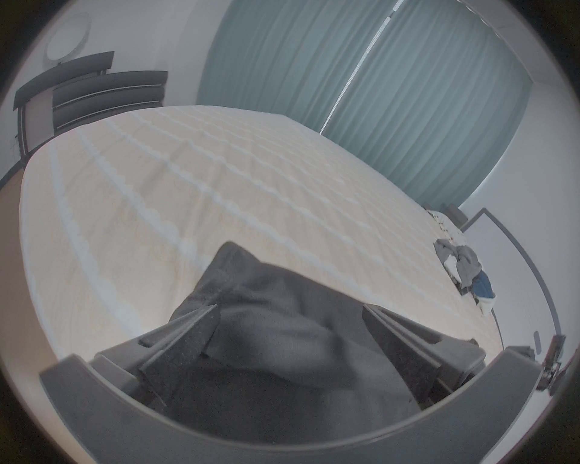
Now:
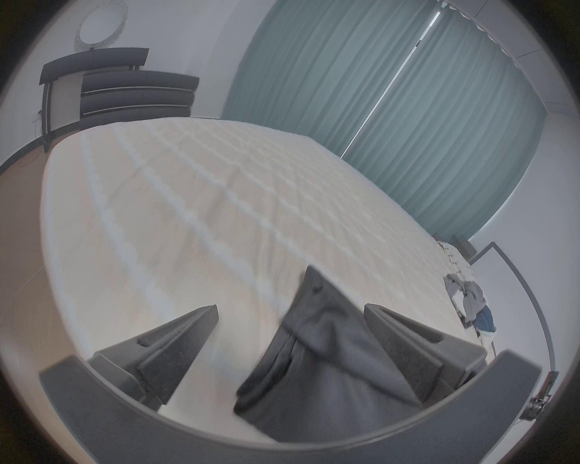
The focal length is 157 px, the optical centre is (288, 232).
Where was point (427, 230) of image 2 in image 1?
[415, 200]
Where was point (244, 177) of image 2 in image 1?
[191, 150]
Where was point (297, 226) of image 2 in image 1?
[243, 189]
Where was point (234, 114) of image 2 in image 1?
[208, 102]
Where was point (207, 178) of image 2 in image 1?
[153, 155]
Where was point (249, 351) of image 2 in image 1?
[159, 312]
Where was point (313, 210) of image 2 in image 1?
[267, 174]
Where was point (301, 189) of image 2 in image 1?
[258, 157]
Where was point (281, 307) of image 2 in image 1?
[204, 268]
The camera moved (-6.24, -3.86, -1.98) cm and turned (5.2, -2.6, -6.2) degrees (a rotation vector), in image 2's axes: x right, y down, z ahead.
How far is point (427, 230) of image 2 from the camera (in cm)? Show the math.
Same point in image 1: (415, 200)
Lens distortion: too large to triangulate
Depth ≈ 132.4 cm
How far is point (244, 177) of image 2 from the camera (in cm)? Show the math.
Same point in image 1: (191, 150)
Lens distortion: too large to triangulate
Depth ≈ 26.5 cm
